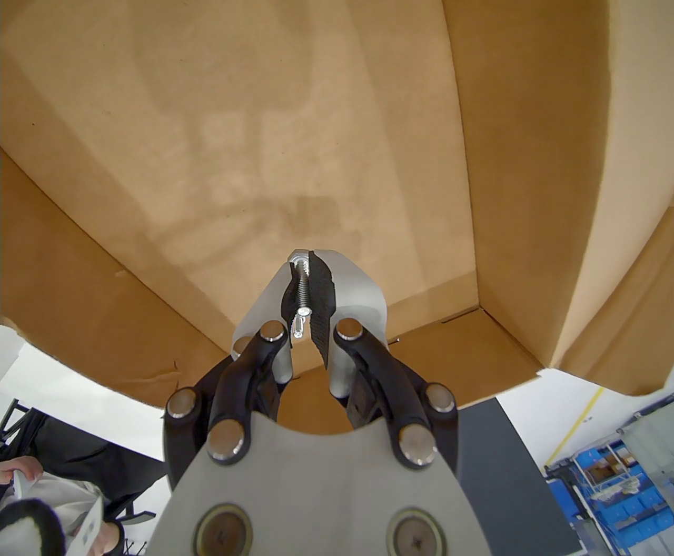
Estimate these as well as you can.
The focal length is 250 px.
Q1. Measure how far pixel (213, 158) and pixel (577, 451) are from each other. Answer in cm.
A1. About 628.5 cm.

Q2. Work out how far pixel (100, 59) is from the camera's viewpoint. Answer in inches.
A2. About 3.7 in.

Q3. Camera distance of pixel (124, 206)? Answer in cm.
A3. About 12.9 cm.

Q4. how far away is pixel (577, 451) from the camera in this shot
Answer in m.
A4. About 3.610 m.

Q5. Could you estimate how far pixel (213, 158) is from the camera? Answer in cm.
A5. About 12.0 cm.

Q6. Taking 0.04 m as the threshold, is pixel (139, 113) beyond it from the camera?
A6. Yes.

